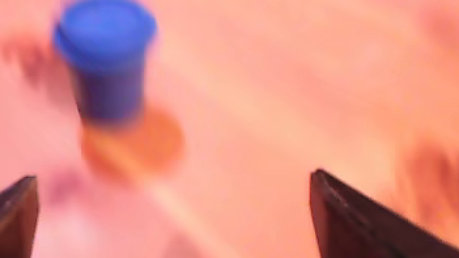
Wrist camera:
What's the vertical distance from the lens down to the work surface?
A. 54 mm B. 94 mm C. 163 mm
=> C
